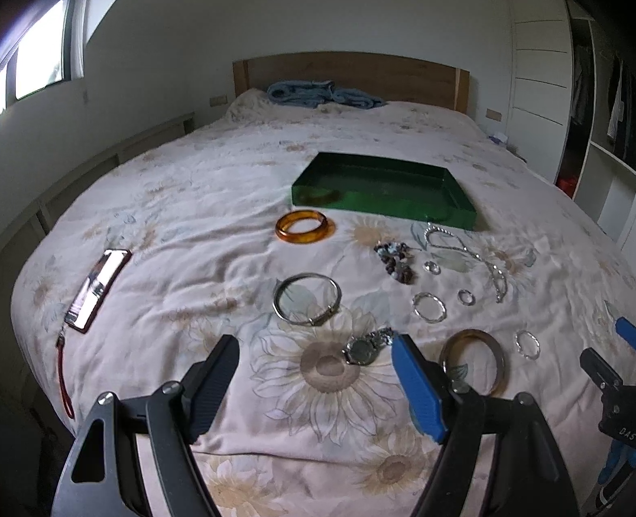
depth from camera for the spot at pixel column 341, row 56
55 inches
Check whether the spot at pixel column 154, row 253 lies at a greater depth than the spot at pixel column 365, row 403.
yep
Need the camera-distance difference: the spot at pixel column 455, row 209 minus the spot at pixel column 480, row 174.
-9 inches
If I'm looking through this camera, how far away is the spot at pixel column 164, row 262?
12 inches
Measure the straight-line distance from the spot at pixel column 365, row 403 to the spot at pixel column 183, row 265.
11 inches
